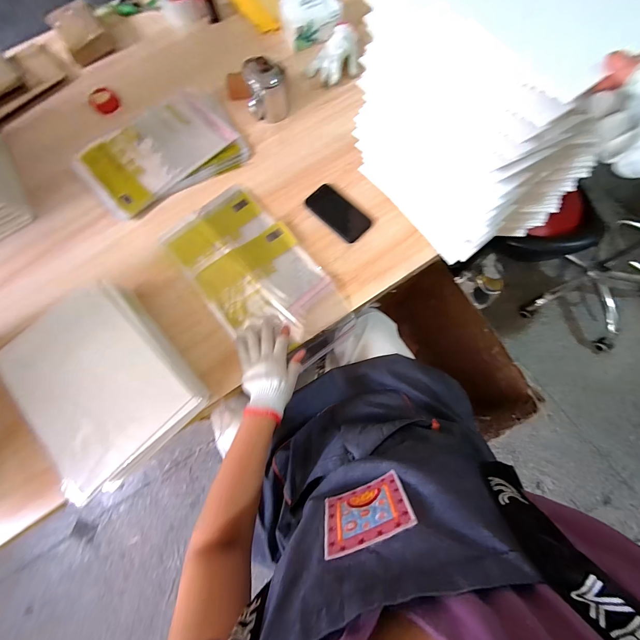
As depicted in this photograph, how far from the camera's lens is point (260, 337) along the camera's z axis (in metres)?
0.558

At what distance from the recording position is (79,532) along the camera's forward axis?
1166mm

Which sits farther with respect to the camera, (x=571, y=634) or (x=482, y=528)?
(x=482, y=528)

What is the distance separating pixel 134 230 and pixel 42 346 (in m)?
0.303

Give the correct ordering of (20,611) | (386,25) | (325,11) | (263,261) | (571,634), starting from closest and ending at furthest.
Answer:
1. (571,634)
2. (386,25)
3. (263,261)
4. (325,11)
5. (20,611)

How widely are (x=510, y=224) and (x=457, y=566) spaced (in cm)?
59.5

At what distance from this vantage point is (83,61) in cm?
76.4

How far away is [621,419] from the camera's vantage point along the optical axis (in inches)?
49.93

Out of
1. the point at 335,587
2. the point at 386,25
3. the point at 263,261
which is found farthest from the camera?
the point at 263,261

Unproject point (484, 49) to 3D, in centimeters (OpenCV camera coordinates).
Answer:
(22.1, -36.4, 39.2)

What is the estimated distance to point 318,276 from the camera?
59.0cm

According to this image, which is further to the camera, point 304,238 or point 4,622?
point 4,622

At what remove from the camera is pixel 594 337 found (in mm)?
1322

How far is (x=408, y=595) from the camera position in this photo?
181 millimetres

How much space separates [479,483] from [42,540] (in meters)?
1.625

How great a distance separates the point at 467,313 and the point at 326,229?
1.990 ft

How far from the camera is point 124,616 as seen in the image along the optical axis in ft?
3.646

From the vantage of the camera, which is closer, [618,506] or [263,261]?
[263,261]

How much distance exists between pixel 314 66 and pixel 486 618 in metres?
0.992

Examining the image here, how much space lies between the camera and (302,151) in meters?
0.701

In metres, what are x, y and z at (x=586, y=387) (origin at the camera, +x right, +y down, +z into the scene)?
(1.217, 0.306, 1.330)

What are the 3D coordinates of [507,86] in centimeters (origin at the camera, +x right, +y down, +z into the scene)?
(25.6, -31.9, 39.8)

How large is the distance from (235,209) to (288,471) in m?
0.547
